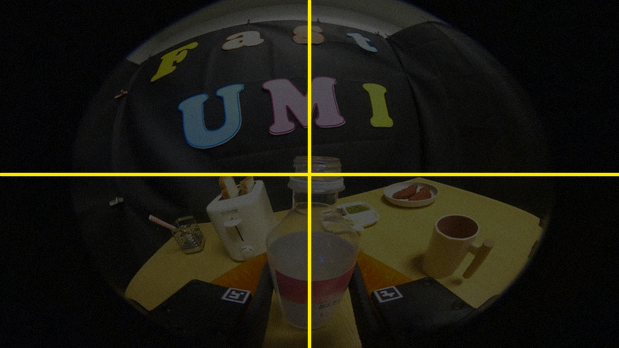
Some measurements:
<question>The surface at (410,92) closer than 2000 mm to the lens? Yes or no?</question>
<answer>yes</answer>
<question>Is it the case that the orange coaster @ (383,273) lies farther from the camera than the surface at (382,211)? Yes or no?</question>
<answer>no</answer>
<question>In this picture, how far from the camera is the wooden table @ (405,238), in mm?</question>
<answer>299</answer>
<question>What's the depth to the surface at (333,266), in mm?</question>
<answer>69</answer>
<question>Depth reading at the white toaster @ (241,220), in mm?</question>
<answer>275</answer>
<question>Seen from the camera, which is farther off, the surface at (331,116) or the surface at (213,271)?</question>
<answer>surface at (331,116)</answer>
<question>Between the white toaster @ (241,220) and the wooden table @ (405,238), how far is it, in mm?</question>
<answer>349</answer>
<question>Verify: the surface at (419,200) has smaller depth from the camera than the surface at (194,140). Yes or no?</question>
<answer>yes</answer>
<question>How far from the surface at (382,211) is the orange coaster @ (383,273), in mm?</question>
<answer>423</answer>
